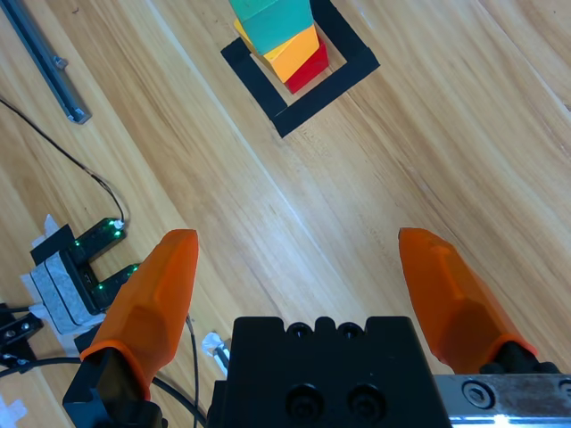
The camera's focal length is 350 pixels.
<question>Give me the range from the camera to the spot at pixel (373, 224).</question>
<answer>29.2 centimetres.</answer>
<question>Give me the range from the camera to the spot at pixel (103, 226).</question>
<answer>33.1 centimetres.</answer>
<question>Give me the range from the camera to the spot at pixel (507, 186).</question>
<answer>27.1 centimetres.</answer>
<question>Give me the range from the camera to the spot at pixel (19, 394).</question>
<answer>36.7 centimetres.</answer>
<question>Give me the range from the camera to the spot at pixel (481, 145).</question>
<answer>27.5 centimetres.</answer>
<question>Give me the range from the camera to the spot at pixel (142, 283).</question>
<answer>10.3 centimetres.</answer>
